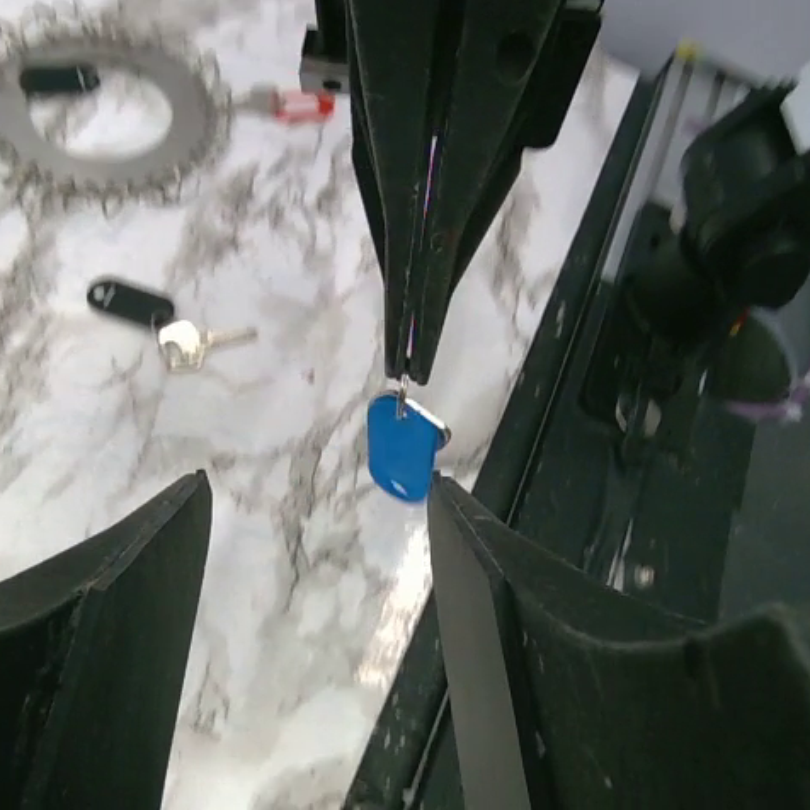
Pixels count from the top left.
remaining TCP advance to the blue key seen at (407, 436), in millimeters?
Ignoring sideways offset, the blue key seen at (407, 436) is ahead of the fingertips along the approach axis by 35 mm.
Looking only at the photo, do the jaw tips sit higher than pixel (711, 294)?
No.
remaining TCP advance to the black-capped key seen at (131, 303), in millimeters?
Ignoring sideways offset, the black-capped key seen at (131, 303) is ahead of the fingertips along the approach axis by 193 mm.
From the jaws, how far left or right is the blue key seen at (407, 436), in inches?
Relative to the jaws, the side-to-side position of the blue key seen at (407, 436) is 0.9 in to the right.
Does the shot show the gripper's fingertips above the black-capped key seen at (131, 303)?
No.
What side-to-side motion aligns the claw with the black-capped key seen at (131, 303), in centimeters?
Taken left-right from the claw, the black-capped key seen at (131, 303) is located 10.9 cm to the left.
